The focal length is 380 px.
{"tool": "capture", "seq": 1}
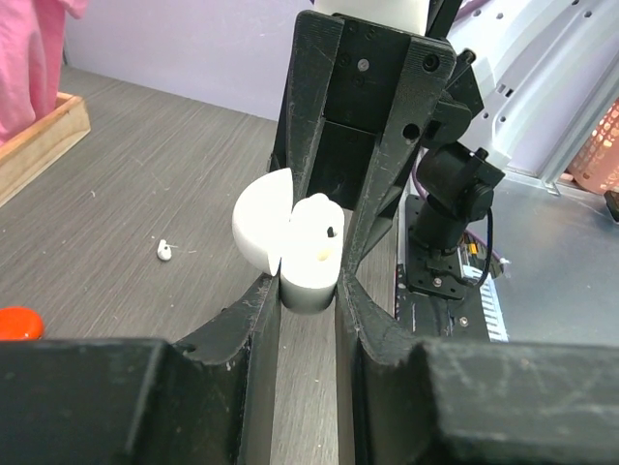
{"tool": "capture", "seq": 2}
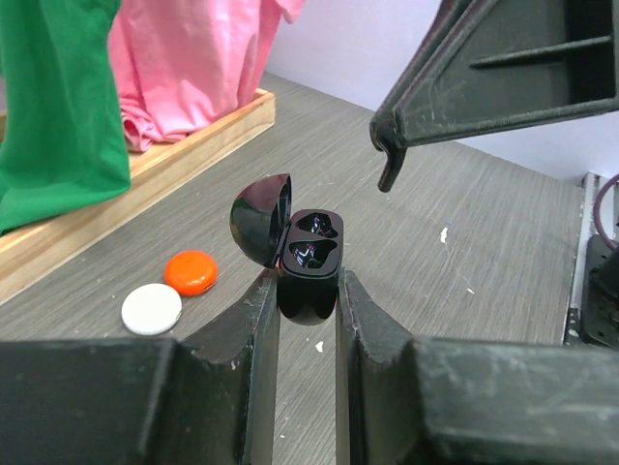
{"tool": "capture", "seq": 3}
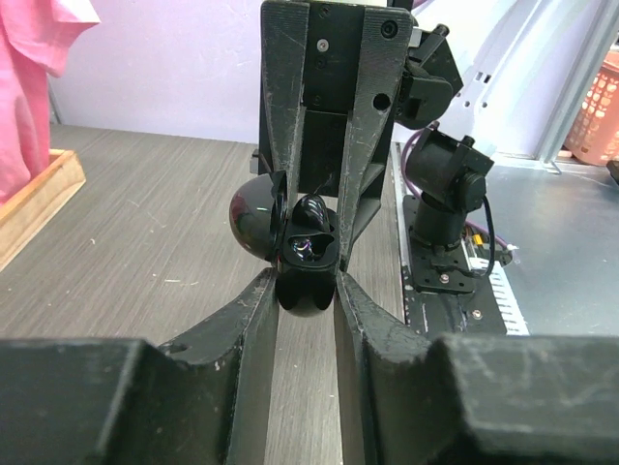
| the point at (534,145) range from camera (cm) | 73.0 |
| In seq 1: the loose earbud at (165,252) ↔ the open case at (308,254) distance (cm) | 32.9 |
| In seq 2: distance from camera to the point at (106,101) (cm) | 30.9 |
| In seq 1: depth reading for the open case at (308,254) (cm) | 12.9 |
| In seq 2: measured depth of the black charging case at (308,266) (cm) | 12.1 |
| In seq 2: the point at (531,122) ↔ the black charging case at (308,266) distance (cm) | 9.7 |
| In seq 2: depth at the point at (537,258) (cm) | 46.4 |
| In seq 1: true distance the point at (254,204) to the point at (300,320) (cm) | 27.9 |
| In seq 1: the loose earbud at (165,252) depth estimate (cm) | 41.8 |
